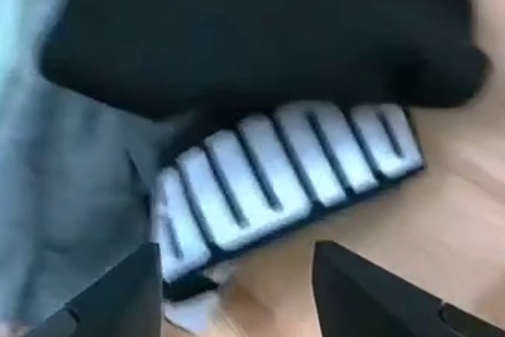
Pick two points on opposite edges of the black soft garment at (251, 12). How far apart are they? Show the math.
Actual span ≈ 10.3 cm
Edge pixels: (65, 12), (469, 12)
Apparent span = 469 − 65 = 404 px
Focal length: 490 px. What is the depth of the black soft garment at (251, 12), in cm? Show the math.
Distance from the camera = focal length × actual span / apparent span = 490 × 10.3 / 404 = 12.5 cm
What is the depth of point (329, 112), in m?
0.113
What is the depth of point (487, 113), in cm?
12.3
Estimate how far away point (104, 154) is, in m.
0.162
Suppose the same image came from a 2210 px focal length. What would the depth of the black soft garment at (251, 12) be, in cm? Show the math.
Distance from the camera = focal length × actual span / apparent span = 2210 × 10.3 / 404 = 56.3 cm
